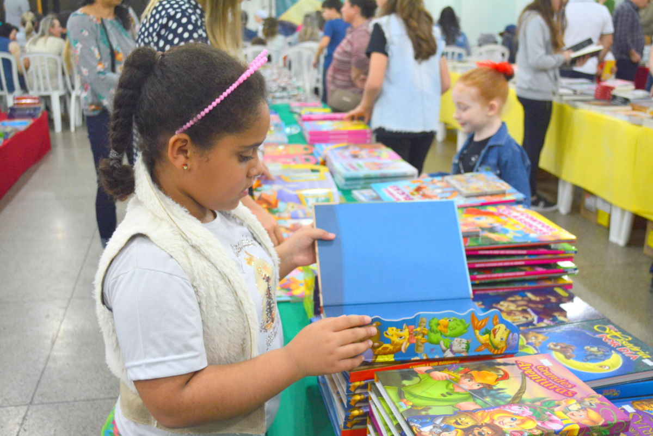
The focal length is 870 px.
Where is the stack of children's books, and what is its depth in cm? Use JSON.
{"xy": [451, 190], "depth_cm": 175.5}
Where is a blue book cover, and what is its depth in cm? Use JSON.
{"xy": [406, 280], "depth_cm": 124.6}
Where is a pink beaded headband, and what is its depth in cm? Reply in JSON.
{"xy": [228, 90], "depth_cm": 102.6}
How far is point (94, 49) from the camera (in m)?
2.411
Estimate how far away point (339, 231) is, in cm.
128.1
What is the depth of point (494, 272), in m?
1.476
